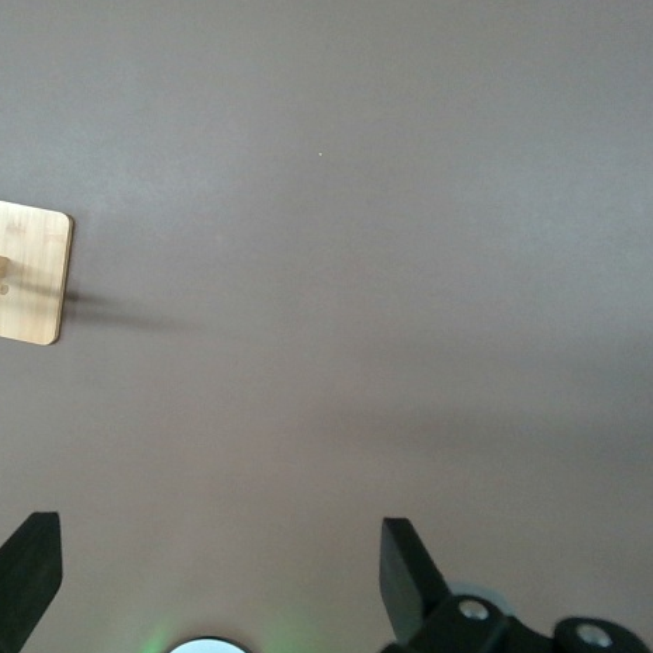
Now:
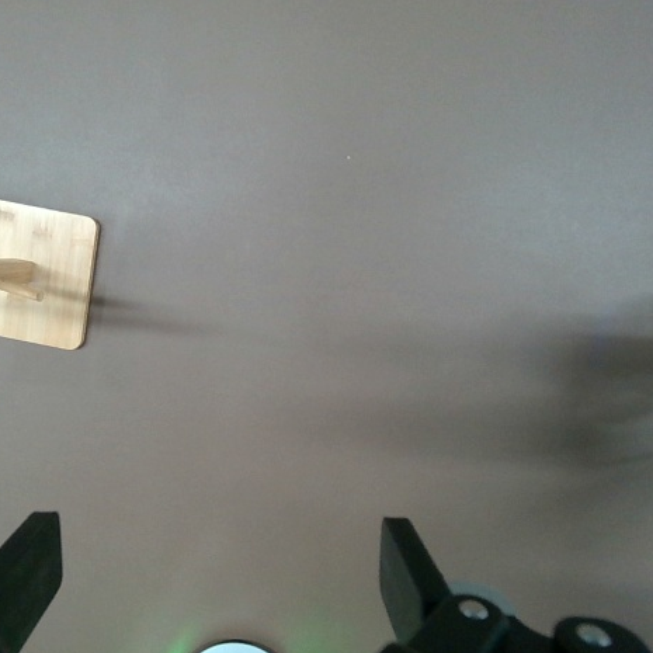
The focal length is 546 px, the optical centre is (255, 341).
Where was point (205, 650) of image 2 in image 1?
[179, 647]
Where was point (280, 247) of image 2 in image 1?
[253, 243]
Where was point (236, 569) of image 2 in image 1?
[211, 566]
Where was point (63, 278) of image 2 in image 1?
[37, 274]
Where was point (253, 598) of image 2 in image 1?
[228, 596]
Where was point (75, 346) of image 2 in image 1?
[49, 341]
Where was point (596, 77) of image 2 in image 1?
[569, 74]
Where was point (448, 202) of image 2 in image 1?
[421, 199]
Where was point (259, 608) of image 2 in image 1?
[233, 605]
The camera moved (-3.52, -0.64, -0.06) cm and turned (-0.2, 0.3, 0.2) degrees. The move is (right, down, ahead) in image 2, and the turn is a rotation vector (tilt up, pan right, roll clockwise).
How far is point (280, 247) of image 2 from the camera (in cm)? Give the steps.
Match in image 1: (253, 243)
Lens distortion: small
Corrected for the turn = (253, 243) rotated by (0.2, -0.3, -0.2) degrees = (250, 241)
Parallax in x = 250 - 280 = -30 px
Pixels from centre = 250 - 255 = -5 px
Depth = (focal length * move right - pixels from centre * move ahead) / parallax = (546 * (-3.52) - (-5) * (-0.06)) / (-30) = (-1921.92 - 0.3) / (-30) = -1922.22 / (-30) = 64.1 cm
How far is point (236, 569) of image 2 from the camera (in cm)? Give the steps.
Match in image 1: (211, 566)
Lens distortion: small
Corrected for the turn = (211, 566) rotated by (0.2, -0.3, -0.2) degrees = (209, 564)
Parallax in x = 209 - 236 = -27 px
Pixels from centre = 209 - 255 = -46 px
Depth = (focal length * move right - pixels from centre * move ahead) / parallax = (546 * (-3.52) - (-46) * (-0.06)) / (-27) = (-1921.92 - 2.76) / (-27) = -1924.68 / (-27) = 71.3 cm
